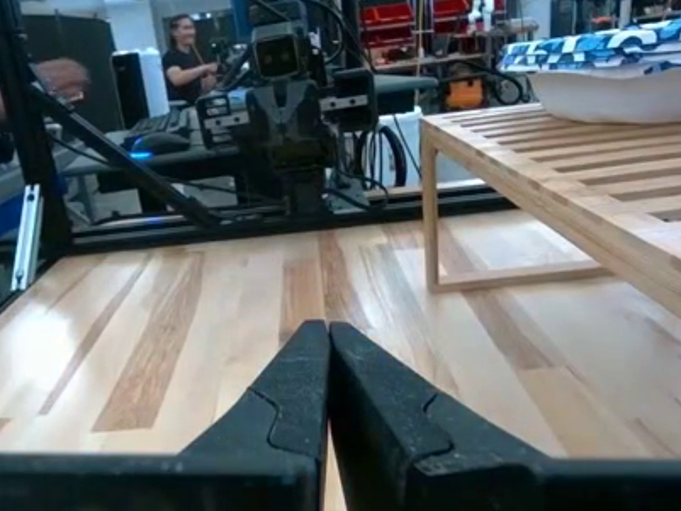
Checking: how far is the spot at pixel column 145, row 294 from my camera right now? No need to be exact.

That's 62cm.

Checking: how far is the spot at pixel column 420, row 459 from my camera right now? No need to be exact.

That's 6cm.

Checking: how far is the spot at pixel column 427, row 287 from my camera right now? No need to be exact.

That's 58cm.

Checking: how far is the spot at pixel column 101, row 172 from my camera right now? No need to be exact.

That's 82cm.

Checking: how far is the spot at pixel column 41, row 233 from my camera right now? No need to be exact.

That's 74cm.

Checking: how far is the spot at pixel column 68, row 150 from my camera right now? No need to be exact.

That's 76cm.

